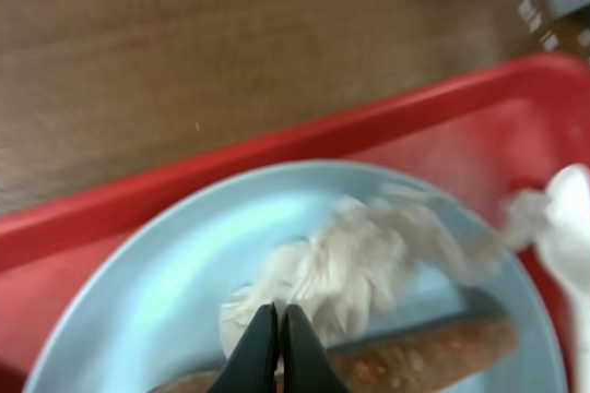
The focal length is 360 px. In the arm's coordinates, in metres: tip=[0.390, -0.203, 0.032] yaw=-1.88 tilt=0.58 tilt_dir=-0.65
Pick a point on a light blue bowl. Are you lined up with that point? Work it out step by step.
Light blue bowl: at (133, 337)
Where the gripper would land: (261, 299)
Gap right in the image ≈ -0.042 m
Gap up in the image ≈ -0.012 m
Image right, in the arm's axes = (cos(yaw), sin(yaw)) = (cos(-1.88), sin(-1.88)) = (-0.304, -0.953)
Image up, in the arm's axes = (-sin(yaw), cos(yaw)) = (0.953, -0.304)
Move = gap right × image right + gap up × image up = -0.042 × (-0.304, -0.953) + (-0.012) × (0.953, -0.304) = (0.001, 0.044) m
Goal = tip + move = (0.390, -0.203) + (0.001, 0.044) = (0.391, -0.159) m
Distance to move = √(0.001² + 0.044²) = 0.044 m
Lined up (within 0.02 m)? 0.044 ≥ 0.02, so no
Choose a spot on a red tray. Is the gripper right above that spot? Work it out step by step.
Red tray: at (481, 132)
Where the gripper would land: (261, 299)
Gap right in the image ≈ 0.097 m
Gap up in the image ≈ 0.068 m
Image right, in the arm's axes = (cos(yaw), sin(yaw)) = (cos(-1.88), sin(-1.88)) = (-0.304, -0.953)
Image up, in the arm's axes = (-sin(yaw), cos(yaw)) = (0.953, -0.304)
Move = gap right × image right + gap up × image up = 0.097 × (-0.304, -0.953) + 0.068 × (0.953, -0.304) = (0.035, -0.113) m
Goal = tip + move = (0.390, -0.203) + (0.035, -0.113) = (0.425, -0.316) m
Distance to move = √(0.035² + (-0.113)²) = 0.118 m
Lined up (within 0.02 m)? 0.118 ≥ 0.02, so no
